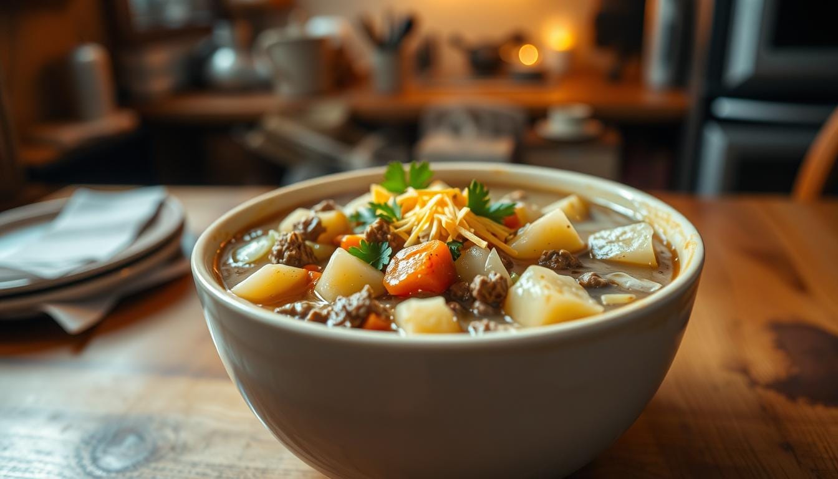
farther from camera (the spot at (614, 349) vs the parsley garnish at (409, 179)) - the parsley garnish at (409, 179)
d(the potato chunk at (548, 299), the parsley garnish at (409, 179)) - 118 millimeters
less depth (the carrot slice at (421, 269) vs the spot at (26, 224)) - the carrot slice at (421, 269)
the potato chunk at (548, 299) depth value - 334 millimeters
distance camera to the spot at (725, 389) - 400 millimeters
the spot at (315, 193) depth estimate - 440 millimeters
